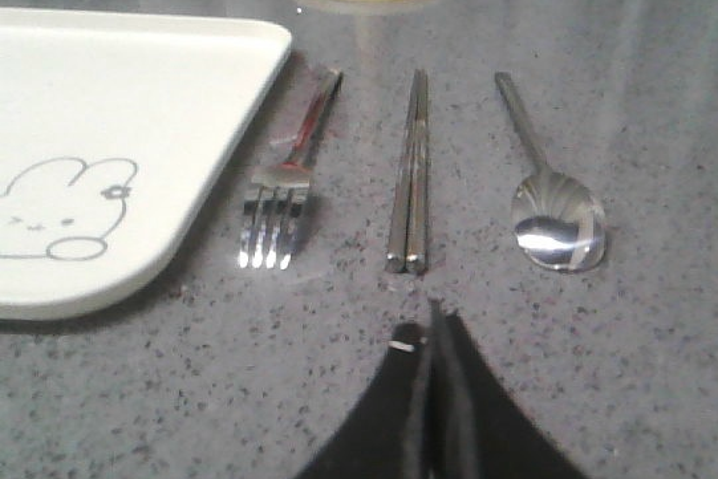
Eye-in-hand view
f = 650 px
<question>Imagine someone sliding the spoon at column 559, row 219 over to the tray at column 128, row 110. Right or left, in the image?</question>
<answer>left</answer>
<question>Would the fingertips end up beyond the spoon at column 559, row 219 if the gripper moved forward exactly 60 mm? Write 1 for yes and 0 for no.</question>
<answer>0</answer>
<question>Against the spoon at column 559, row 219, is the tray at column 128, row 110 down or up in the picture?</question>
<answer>up</answer>
